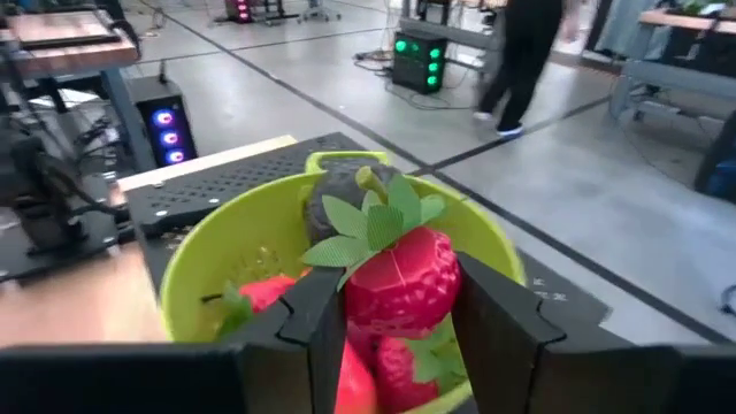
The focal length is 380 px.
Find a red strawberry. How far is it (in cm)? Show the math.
Pixel: (403, 288)
Edge pixels: (357, 326), (454, 257)
Span in pixels = √((454 - 357)² + (326 - 257)²) = 119 px
Actual span ≈ 3.0 cm
Distance = focal length · actual span / span in pixels = 380 · 3.0 / 119 = 9.6 cm
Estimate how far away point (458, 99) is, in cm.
333.7
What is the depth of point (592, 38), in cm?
434.1
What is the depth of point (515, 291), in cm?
7.9
